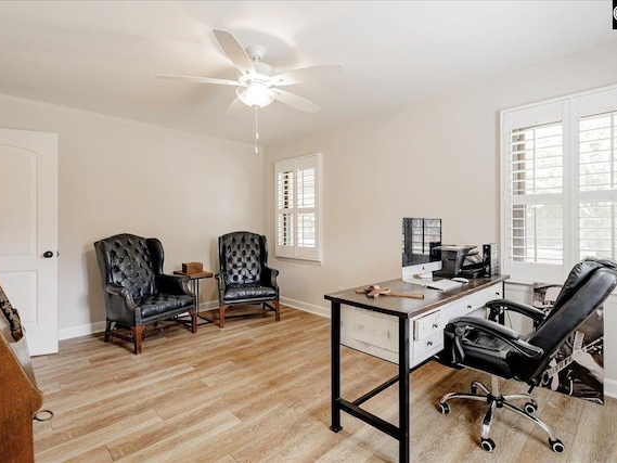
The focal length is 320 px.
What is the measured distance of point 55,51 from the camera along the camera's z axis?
2.54m

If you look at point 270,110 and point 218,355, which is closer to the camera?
point 218,355

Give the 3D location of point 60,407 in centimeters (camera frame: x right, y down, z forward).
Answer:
(-173, 123, 233)

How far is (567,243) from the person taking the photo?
2.46 metres

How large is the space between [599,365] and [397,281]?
1.54m

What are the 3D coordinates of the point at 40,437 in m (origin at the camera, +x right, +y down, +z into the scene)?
(-1.60, 1.24, 2.01)

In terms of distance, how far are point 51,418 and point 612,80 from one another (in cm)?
458

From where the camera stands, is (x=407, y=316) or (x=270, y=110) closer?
(x=407, y=316)

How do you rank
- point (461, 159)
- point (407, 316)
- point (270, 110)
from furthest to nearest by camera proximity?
point (270, 110) → point (461, 159) → point (407, 316)

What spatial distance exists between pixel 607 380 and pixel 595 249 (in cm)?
98

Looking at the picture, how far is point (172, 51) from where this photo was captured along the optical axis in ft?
8.19

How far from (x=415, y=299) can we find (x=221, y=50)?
89.3 inches

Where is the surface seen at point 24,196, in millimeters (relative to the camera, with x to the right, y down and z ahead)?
(-2772, -339, 3273)

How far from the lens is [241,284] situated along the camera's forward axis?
4.51 m

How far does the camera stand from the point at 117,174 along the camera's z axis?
13.4 ft

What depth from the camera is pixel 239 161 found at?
519 cm

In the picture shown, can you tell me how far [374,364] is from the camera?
9.68 ft

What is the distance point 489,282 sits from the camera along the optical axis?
2.43 m

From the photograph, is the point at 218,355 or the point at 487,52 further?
the point at 218,355

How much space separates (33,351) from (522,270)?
4.62m

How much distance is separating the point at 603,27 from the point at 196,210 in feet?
15.2

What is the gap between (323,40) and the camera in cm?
233

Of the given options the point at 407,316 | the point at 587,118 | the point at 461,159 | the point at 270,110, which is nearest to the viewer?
the point at 407,316
